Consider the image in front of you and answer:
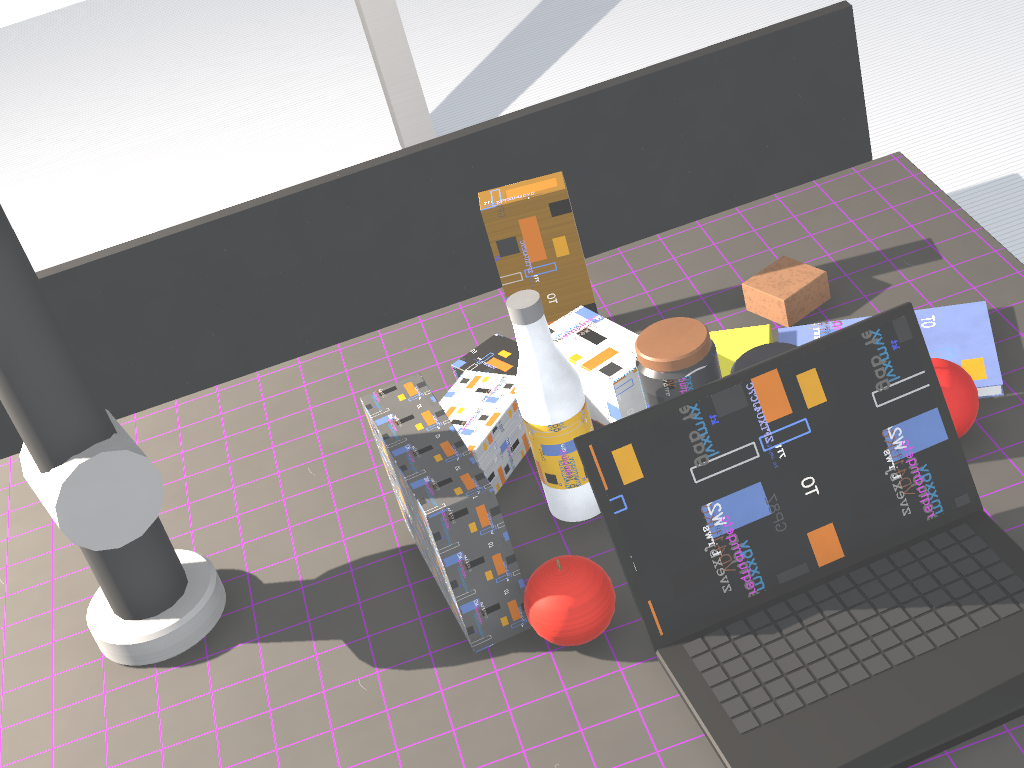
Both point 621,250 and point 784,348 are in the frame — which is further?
point 621,250

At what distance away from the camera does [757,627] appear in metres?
1.34

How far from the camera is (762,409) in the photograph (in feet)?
4.43

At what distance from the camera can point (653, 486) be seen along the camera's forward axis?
4.396 ft

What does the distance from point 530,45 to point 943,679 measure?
11.179 feet

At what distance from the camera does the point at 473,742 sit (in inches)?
52.42

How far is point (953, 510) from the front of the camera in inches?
54.58

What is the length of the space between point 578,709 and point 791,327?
0.52 meters

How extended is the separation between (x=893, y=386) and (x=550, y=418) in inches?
11.78

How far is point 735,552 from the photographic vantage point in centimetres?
135.5

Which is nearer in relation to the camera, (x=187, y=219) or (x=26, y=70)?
(x=187, y=219)

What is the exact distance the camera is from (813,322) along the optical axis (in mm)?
1692

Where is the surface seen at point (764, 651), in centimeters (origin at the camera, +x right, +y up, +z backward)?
(20.3, -21.5, -131.7)

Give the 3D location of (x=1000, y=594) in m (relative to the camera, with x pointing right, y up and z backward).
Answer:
(0.389, -0.168, -1.305)

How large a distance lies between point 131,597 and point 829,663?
2.067ft

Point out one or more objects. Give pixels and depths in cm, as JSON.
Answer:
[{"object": "bottle", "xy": [551, 410], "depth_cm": 145.2}]

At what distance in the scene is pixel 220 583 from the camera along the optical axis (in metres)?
1.55

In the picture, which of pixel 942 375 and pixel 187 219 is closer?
pixel 942 375
